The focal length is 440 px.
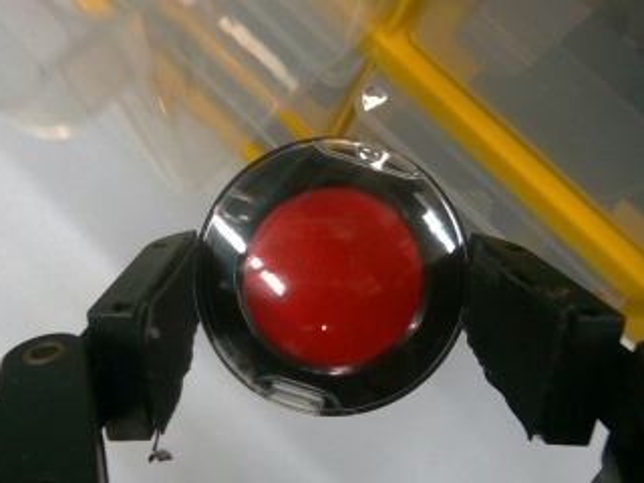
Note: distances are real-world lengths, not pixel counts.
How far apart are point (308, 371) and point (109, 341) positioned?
3.8cm

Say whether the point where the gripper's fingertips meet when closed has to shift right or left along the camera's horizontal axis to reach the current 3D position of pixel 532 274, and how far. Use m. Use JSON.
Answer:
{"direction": "right", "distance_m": 0.037}

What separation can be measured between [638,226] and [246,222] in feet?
0.401

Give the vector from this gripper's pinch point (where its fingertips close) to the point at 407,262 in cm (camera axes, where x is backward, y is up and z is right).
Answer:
(2.6, 0.4, 1.7)

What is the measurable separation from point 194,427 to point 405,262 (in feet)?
0.922

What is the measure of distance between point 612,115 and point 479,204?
1.93 inches

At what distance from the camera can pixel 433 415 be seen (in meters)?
0.345

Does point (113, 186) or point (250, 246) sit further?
point (113, 186)

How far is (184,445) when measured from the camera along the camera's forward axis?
306 millimetres

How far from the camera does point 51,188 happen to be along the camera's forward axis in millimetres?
316

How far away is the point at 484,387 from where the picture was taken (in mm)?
356

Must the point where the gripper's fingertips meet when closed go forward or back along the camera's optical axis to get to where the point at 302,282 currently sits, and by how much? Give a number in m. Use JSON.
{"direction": "back", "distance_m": 0.029}

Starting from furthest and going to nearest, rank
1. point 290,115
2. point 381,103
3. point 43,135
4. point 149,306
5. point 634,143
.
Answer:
point 43,135
point 290,115
point 381,103
point 634,143
point 149,306

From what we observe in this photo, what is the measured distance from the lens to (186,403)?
311 mm

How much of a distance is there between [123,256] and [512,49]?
28.8cm

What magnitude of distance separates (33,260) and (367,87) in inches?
11.08

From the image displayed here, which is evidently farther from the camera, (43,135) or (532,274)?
(43,135)

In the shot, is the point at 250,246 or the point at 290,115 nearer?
the point at 250,246

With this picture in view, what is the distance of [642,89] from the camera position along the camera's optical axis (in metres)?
0.109

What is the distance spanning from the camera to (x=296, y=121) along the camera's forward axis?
23.2 centimetres

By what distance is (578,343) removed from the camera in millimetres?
68

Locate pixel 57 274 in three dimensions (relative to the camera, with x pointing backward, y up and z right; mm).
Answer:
(-307, -25, -196)

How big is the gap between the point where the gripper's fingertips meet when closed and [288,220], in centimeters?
3.1

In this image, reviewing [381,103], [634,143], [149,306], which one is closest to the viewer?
[149,306]

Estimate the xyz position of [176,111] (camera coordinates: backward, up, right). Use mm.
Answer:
(-344, 105, -118)

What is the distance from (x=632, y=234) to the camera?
14.2cm

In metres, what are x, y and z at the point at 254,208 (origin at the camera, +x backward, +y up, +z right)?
(-0.086, 0.007, -0.014)
